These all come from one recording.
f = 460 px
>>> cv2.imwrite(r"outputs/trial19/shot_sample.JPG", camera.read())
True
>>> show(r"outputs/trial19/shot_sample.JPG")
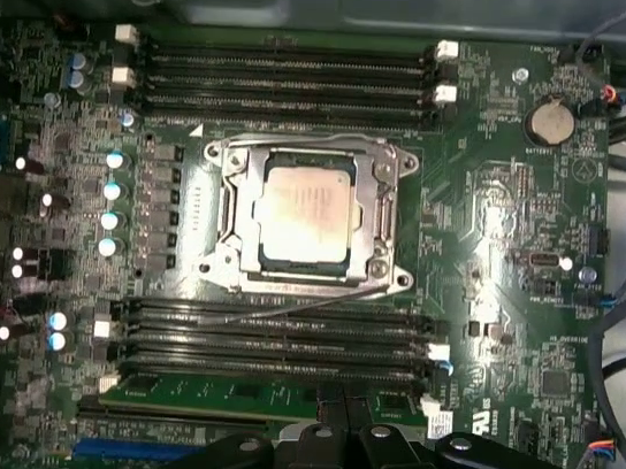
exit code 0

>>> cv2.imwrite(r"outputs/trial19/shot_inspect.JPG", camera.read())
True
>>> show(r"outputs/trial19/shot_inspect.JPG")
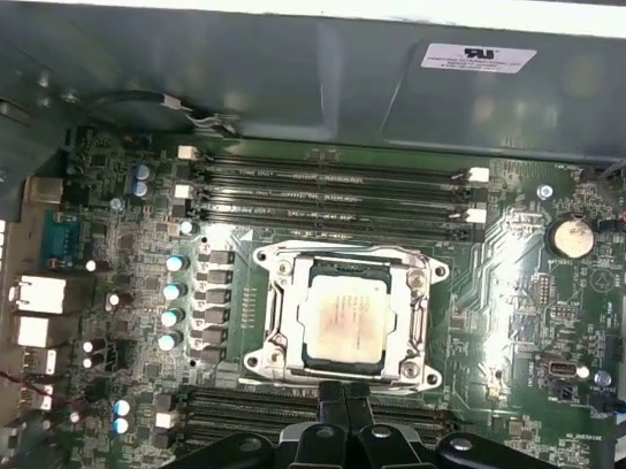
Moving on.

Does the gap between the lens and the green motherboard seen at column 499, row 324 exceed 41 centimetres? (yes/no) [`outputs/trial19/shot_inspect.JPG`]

No.

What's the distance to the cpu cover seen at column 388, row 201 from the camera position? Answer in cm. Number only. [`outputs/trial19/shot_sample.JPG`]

21.1

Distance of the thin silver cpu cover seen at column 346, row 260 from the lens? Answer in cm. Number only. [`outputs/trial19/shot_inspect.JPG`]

23.9

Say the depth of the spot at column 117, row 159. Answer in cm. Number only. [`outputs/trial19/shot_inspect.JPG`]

25.0

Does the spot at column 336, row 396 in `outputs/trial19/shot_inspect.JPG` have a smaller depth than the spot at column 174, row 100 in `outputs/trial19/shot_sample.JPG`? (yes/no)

Yes.

